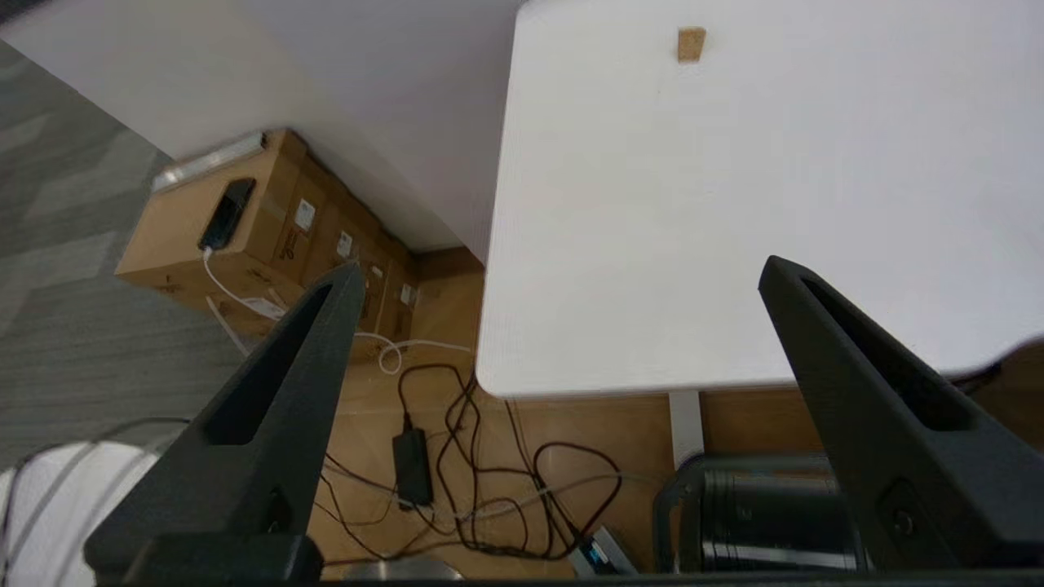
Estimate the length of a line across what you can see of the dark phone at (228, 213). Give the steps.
Real span ≈ 16.4 cm
Edge pixels: (210, 250), (245, 179)
Span in pixels = √((245 − 210)² + (250 − 179)²) = 79 px
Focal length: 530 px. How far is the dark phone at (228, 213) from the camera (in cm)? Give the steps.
Depth = focal length × real span / span in pixels = 530 × 16.4 / 79 = 110.0 cm
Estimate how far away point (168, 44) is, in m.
0.95
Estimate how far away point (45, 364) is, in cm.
220.5
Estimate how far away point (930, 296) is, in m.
0.40
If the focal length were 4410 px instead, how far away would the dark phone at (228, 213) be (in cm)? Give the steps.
Depth = focal length × real span / span in pixels = 4410 × 16.4 / 79 = 915.5 cm
